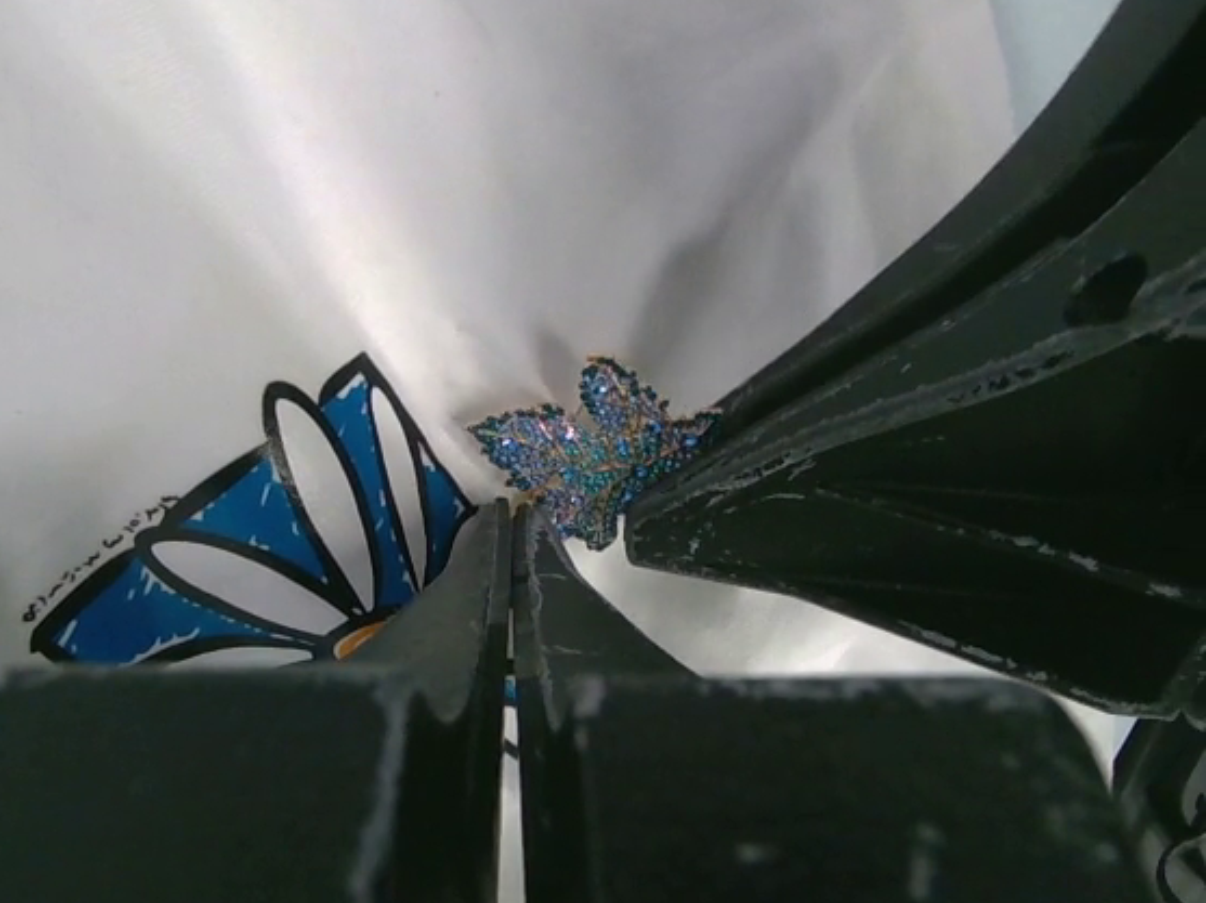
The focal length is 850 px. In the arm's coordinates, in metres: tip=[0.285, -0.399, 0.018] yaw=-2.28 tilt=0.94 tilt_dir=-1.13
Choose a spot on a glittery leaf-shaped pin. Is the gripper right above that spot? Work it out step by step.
Glittery leaf-shaped pin: at (583, 464)
Spot straight below the gripper: (510, 526)
Offset right in the picture ~ 0.006 m
Offset up in the picture ~ 0.012 m
Picture right, in the arm's axes = (cos(yaw), sin(yaw)) = (cos(-2.28), sin(-2.28)) = (-0.651, -0.759)
Picture up, in the arm's axes = (-sin(yaw), cos(yaw)) = (0.759, -0.651)
Move = offset right * picture right + offset up * picture up = 0.006 * (-0.651, -0.759) + 0.012 * (0.759, -0.651) = (0.005, -0.012) m
New position = tip + move = (0.285, -0.399) + (0.005, -0.012) = (0.290, -0.411) m
Length of the move = sqrt(0.005**2 + (-0.012)**2) = 0.013 m
Lined up (within 0.02 m)? 0.013 < 0.02, so yes
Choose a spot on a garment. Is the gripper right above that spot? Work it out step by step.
Garment: at (174, 159)
Spot straight below the gripper: (510, 526)
Offset right in the picture ~ -0.055 m
Offset up in the picture ~ 0.056 m
Picture right, in the arm's axes = (cos(yaw), sin(yaw)) = (cos(-2.28), sin(-2.28)) = (-0.651, -0.759)
Picture up, in the arm's axes = (-sin(yaw), cos(yaw)) = (0.759, -0.651)
Move = offset right * picture right + offset up * picture up = -0.055 * (-0.651, -0.759) + 0.056 * (0.759, -0.651) = (0.078, 0.005) m
New position = tip + move = (0.285, -0.399) + (0.078, 0.005) = (0.363, -0.394) m
Length of the move = sqrt(0.078**2 + 0.005**2) = 0.078 m
Lined up (within 0.02 m)? 0.078 >= 0.02, so no
